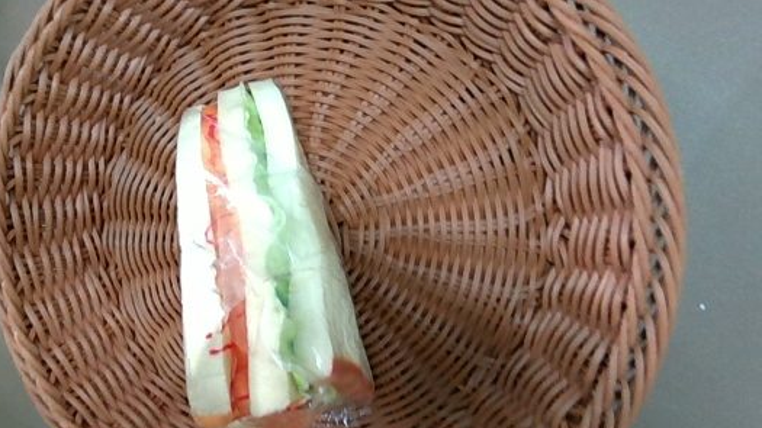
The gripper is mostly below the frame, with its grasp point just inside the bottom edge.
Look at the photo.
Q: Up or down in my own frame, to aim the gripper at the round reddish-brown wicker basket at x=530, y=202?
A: up
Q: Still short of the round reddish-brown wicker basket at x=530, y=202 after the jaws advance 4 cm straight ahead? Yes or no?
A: Yes.
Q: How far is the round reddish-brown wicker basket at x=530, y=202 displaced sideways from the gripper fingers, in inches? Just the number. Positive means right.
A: +4
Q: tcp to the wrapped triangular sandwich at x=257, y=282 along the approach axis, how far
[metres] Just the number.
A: 0.02
